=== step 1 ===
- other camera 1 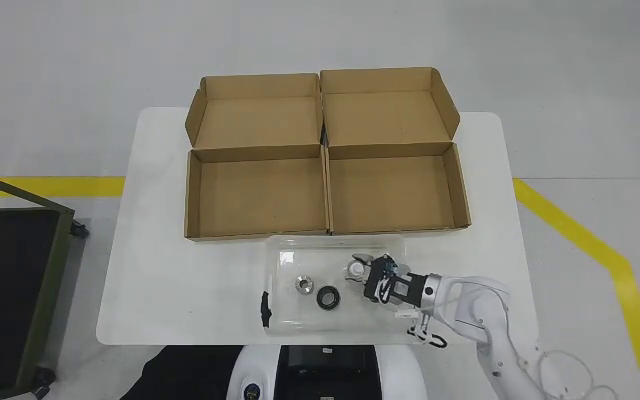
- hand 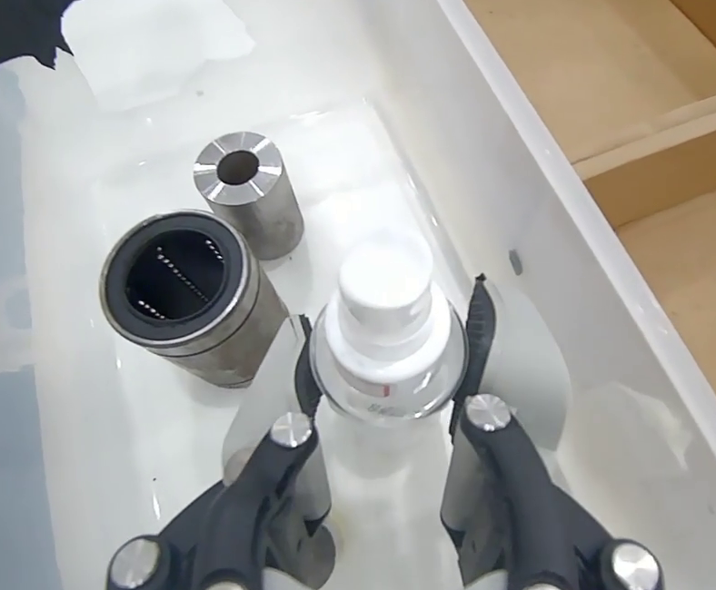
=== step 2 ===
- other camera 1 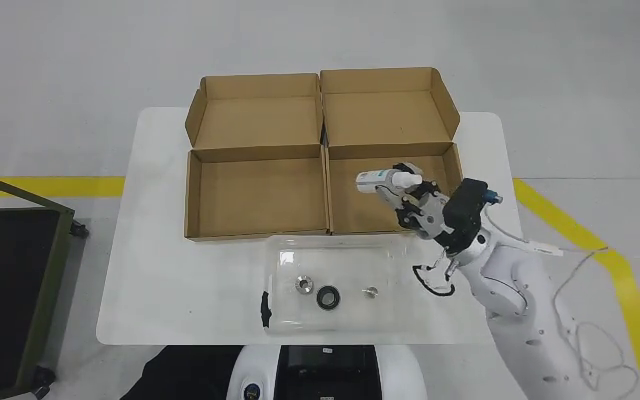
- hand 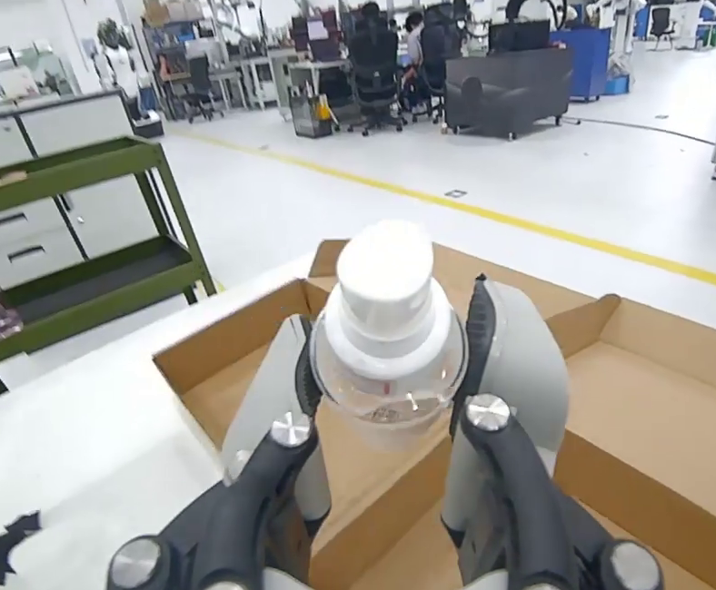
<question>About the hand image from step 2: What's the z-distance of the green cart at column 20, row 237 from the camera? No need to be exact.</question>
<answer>Approx. 1905 mm.</answer>
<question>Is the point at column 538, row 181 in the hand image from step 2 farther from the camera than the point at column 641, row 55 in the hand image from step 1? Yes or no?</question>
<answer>Yes.</answer>
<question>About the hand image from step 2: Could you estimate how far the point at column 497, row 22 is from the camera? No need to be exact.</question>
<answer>Approx. 3578 mm.</answer>
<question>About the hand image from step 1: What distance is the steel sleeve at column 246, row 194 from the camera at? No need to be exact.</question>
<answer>Approx. 185 mm.</answer>
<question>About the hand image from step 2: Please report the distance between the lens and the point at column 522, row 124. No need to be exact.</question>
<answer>Approx. 3447 mm.</answer>
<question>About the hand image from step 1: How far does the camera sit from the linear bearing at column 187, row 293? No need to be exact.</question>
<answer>Approx. 184 mm.</answer>
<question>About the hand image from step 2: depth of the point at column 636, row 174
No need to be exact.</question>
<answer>Approx. 2430 mm.</answer>
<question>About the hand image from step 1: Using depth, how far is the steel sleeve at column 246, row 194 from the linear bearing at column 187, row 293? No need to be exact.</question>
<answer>Approx. 47 mm.</answer>
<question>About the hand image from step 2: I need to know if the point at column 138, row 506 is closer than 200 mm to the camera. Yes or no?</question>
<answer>No.</answer>
